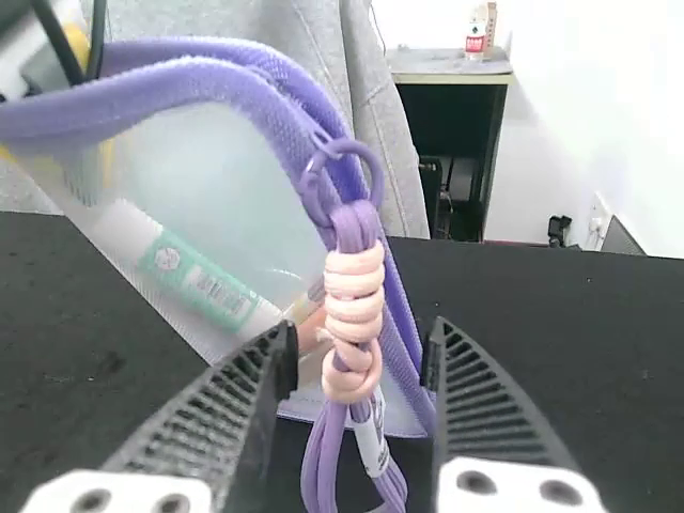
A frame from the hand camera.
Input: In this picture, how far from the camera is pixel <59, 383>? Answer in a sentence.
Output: Along the camera's viewing axis, pixel <59, 383> is 0.311 m out.
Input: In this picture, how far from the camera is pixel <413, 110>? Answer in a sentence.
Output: Along the camera's viewing axis, pixel <413, 110> is 1.613 m out.
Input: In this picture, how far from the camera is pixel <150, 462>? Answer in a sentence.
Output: Along the camera's viewing axis, pixel <150, 462> is 0.084 m out.
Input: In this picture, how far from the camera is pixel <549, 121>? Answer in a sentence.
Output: Along the camera's viewing axis, pixel <549, 121> is 1.578 m out.
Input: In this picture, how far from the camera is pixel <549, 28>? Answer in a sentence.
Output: Along the camera's viewing axis, pixel <549, 28> is 1.461 m out.
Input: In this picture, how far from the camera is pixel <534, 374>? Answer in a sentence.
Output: Along the camera's viewing axis, pixel <534, 374> is 0.310 m out.
